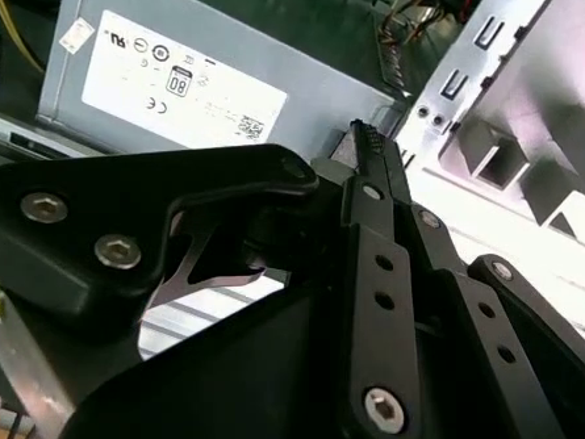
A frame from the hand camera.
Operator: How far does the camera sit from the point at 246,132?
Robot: 224 mm
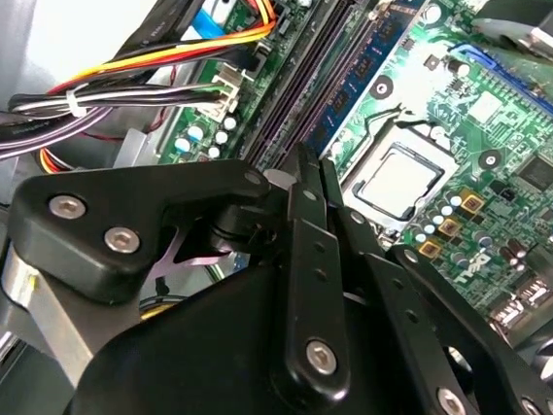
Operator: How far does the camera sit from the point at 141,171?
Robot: 96 mm
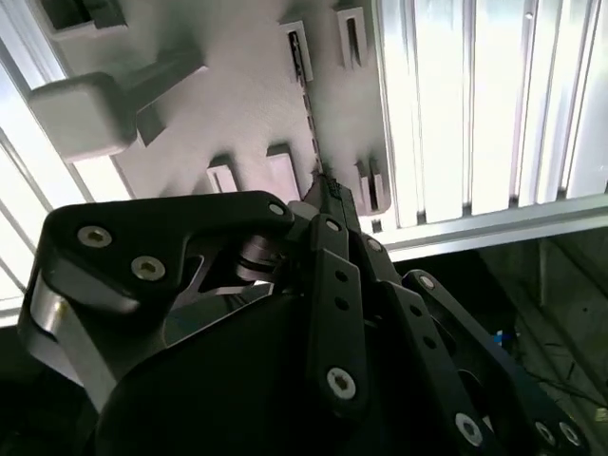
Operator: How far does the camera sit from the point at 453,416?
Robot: 68 mm
